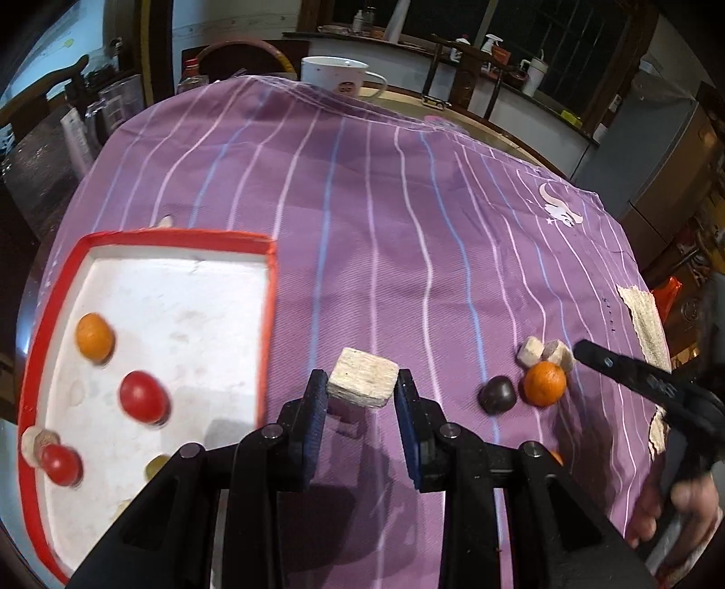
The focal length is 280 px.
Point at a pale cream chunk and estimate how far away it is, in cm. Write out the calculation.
Pixel: (363, 377)
Endpoints: (333, 369), (393, 389)
Apparent size = √((393 − 333)² + (389 − 369)²) = 63 px
Actual size ≈ 2.6 cm
Depth = focal length × actual size ÷ apparent size = 280 × 2.6 ÷ 63 = 11.6 cm
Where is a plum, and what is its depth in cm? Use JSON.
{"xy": [497, 395], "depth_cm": 16.8}
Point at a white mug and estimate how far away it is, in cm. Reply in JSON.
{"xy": [335, 75], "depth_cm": 29.4}
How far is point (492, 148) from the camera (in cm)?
45.2
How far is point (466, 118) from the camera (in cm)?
66.2
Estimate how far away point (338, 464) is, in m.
0.144
